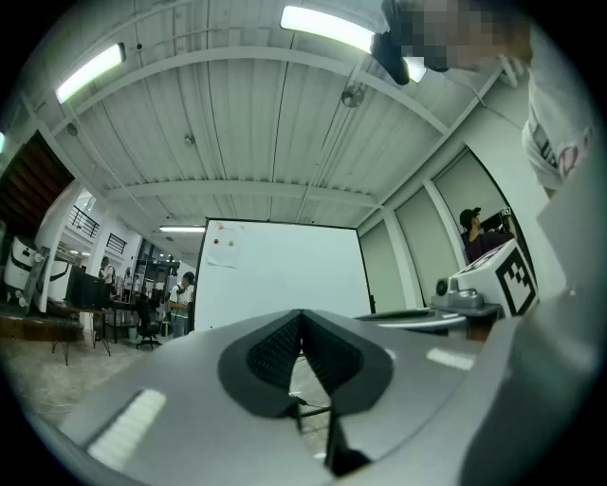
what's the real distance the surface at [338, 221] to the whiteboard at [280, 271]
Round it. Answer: roughly 236 cm
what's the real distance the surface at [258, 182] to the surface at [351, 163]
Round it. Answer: roughly 129 cm
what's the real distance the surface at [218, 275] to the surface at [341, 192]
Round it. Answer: roughly 205 cm
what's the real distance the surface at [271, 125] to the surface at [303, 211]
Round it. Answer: roughly 152 cm
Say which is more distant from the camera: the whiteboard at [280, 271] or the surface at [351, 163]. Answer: the surface at [351, 163]
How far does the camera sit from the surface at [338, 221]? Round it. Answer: roughly 293 cm
